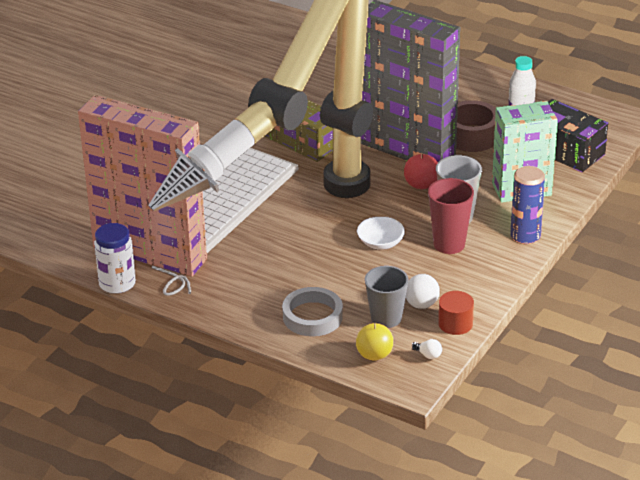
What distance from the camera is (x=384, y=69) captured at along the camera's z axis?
3356mm

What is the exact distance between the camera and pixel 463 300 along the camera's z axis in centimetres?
305.1

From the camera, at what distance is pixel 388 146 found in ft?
11.32

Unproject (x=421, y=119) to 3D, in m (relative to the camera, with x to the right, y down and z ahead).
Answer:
(0.182, -0.216, 3.369)

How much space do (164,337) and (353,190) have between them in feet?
2.88

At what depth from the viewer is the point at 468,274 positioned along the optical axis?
3179 mm

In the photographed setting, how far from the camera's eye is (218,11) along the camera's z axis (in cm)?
387.7

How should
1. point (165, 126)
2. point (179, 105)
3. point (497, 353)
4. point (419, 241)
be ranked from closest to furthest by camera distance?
point (165, 126)
point (419, 241)
point (179, 105)
point (497, 353)

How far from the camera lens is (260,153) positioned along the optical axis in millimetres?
3441

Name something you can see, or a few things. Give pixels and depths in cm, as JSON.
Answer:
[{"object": "jar", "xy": [114, 258], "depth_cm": 310.1}]

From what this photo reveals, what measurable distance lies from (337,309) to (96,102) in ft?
1.72

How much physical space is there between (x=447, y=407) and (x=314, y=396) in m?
0.28

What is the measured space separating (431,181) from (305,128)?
0.26 m

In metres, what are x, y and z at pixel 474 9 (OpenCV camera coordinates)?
(0.422, -0.630, 5.135)

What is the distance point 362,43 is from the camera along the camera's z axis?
10.502ft

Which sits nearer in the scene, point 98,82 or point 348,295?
point 348,295

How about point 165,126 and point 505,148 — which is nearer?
point 165,126

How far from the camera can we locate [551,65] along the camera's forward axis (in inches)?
193.10
